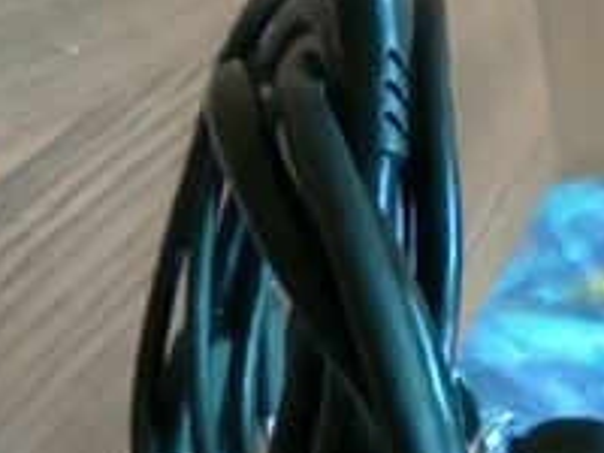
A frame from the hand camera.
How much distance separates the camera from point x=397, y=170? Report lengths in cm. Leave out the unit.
9.4
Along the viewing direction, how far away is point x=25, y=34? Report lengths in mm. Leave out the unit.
330
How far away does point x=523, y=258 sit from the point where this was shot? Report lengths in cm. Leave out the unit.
101.9
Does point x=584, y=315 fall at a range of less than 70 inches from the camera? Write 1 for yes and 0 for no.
1
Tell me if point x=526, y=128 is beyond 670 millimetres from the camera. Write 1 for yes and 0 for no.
1
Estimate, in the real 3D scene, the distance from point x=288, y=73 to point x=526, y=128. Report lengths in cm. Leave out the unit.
77.4
